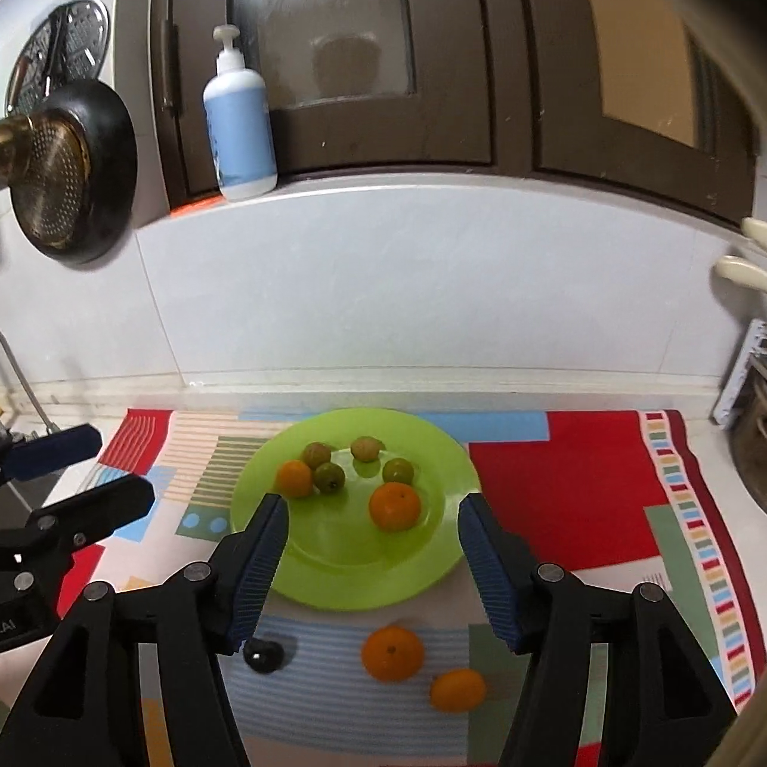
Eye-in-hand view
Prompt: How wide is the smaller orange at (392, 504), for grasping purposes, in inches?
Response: I'd estimate 1.6 inches.

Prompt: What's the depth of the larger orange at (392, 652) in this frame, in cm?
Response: Around 18.5 centimetres.

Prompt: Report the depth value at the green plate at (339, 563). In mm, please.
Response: Close to 269 millimetres.

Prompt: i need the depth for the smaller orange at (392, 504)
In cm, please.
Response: Looks like 27.5 centimetres.

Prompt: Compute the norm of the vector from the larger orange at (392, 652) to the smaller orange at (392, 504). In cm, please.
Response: Estimated: 11.6 centimetres.

